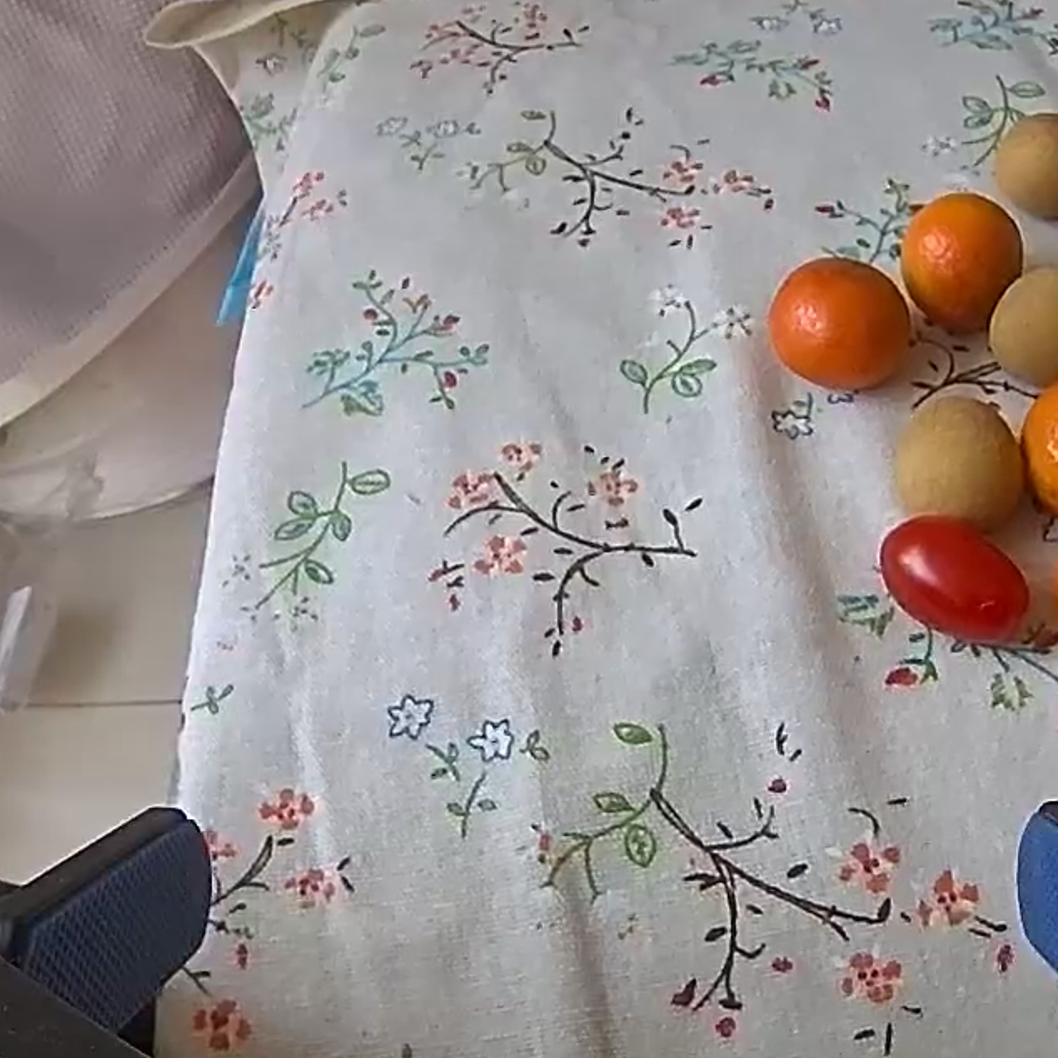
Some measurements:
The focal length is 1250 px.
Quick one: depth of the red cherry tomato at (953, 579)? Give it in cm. 23.2 centimeters
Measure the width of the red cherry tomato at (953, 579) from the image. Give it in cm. 2.0 centimeters
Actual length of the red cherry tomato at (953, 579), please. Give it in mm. 32 millimeters
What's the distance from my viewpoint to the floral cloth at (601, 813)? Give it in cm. 22.8 centimeters
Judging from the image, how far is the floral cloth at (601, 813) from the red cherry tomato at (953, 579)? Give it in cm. 8.0 centimeters
